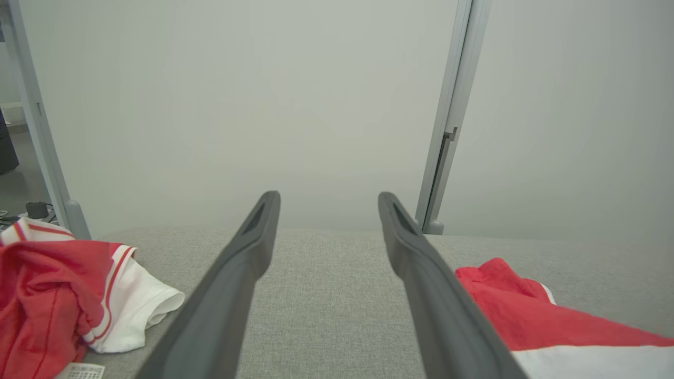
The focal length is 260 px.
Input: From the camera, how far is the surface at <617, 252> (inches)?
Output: 16.2 inches
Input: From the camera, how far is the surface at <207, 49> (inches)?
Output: 21.6 inches
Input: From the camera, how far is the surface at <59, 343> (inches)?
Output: 6.4 inches
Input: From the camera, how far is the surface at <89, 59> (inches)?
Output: 21.5 inches
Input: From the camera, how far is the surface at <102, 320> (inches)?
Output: 8.1 inches
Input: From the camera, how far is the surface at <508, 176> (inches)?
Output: 26.3 inches
